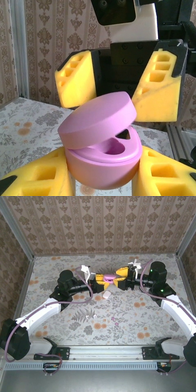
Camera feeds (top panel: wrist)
Question: the charging case at x=102, y=139 vs pixel x=28, y=157, which is further away
Answer: Seen from the camera, of the charging case at x=102, y=139 and pixel x=28, y=157 the further one is pixel x=28, y=157.

Question: Could you estimate how far pixel x=58, y=16 is from the camera?
Answer: The camera's distance to pixel x=58, y=16 comes out to 64.9 cm.

Question: How far back from the lens is pixel x=187, y=174?
Answer: From the viewpoint of this photo, pixel x=187, y=174 is 6.1 cm away.

Question: What's the distance from my viewpoint to pixel x=80, y=139?
Answer: Along the camera's viewing axis, pixel x=80, y=139 is 6.8 cm out.

Question: Estimate how far from the lens pixel x=106, y=61 is.
Answer: Seen from the camera, pixel x=106, y=61 lies at a depth of 18.9 cm.

